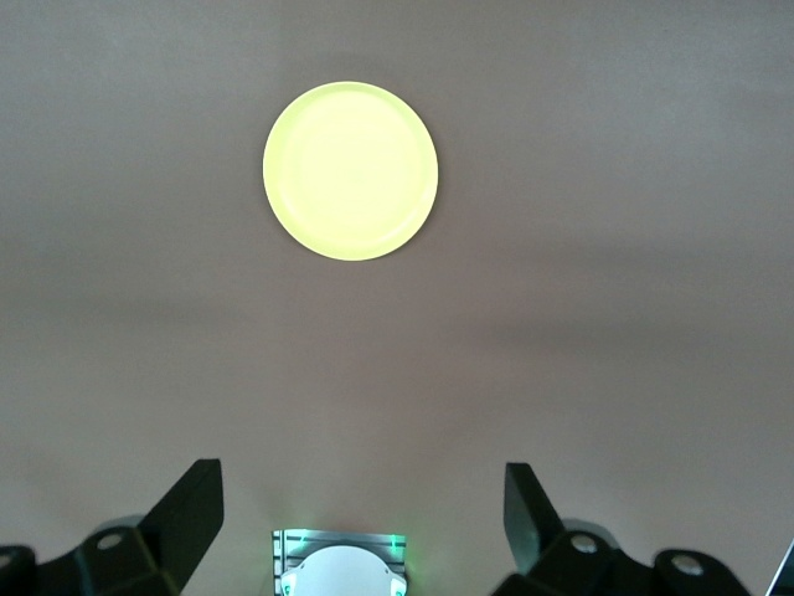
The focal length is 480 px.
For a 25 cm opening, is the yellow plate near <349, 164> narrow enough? Yes
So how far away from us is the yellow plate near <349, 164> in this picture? Estimated at 20 in.
